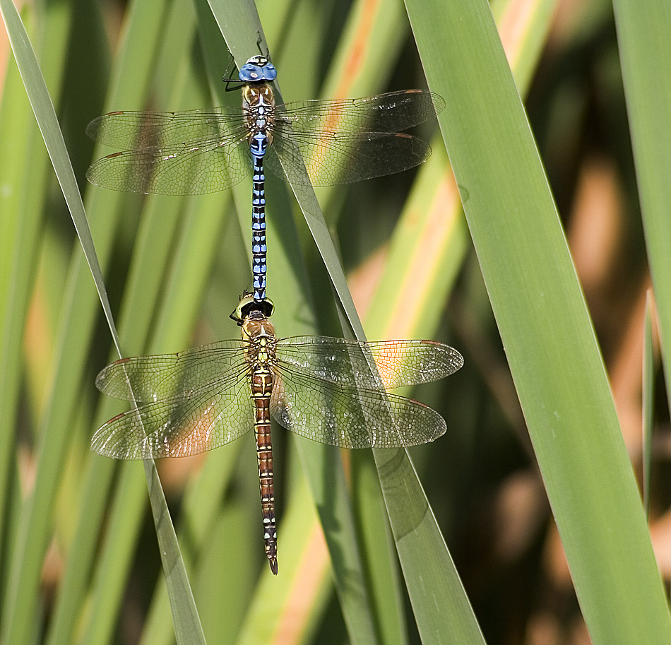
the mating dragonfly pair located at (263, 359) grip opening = 78 mm
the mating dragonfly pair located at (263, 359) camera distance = 202 mm
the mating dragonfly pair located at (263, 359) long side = 111 mm
